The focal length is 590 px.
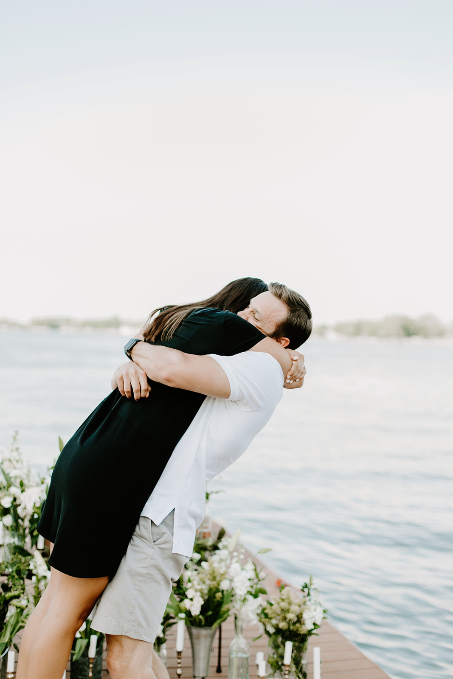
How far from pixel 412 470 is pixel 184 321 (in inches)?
502

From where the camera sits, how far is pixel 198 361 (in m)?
1.59

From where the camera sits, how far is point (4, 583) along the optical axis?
2.58m

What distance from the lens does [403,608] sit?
563cm

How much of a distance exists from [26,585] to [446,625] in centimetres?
373

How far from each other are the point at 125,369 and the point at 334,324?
63879 mm

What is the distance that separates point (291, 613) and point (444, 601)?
4102mm

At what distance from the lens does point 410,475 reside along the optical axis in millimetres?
12781

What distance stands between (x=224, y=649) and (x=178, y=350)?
2.31m

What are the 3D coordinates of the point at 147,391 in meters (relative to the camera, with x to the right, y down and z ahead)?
(-0.21, 0.14, 1.62)

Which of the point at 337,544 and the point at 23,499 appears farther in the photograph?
the point at 337,544

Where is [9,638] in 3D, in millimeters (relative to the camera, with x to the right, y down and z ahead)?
(-830, 1146, 2273)

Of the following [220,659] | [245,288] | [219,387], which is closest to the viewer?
[219,387]

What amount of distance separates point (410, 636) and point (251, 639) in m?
2.23

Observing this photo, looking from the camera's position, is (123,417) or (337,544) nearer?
(123,417)

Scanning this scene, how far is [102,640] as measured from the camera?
2.58 metres

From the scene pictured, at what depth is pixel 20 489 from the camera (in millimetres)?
3178

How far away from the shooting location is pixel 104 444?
1.59 metres

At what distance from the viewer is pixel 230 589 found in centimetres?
261

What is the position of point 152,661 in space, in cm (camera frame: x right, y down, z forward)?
(-22, 98, 180)

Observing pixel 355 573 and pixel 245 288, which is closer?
pixel 245 288

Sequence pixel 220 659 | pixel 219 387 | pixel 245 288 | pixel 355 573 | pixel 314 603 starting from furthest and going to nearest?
pixel 355 573, pixel 220 659, pixel 314 603, pixel 245 288, pixel 219 387

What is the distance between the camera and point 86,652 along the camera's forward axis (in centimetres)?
247
